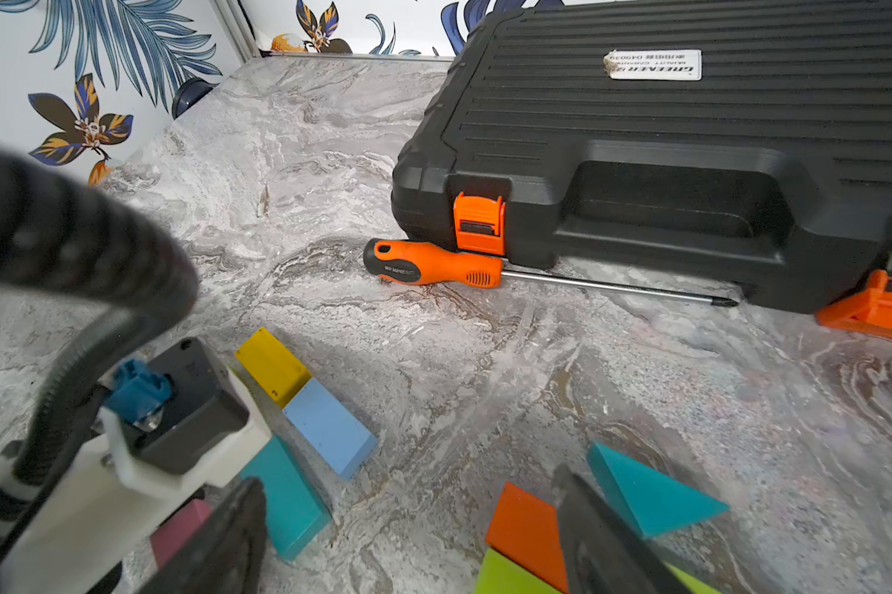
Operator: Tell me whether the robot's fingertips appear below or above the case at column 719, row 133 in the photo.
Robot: Below
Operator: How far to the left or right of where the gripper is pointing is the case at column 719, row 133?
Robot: 18.9 centimetres right
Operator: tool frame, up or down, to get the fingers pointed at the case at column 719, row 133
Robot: Up
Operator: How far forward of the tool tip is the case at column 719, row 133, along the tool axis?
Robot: Approx. 19.5 centimetres
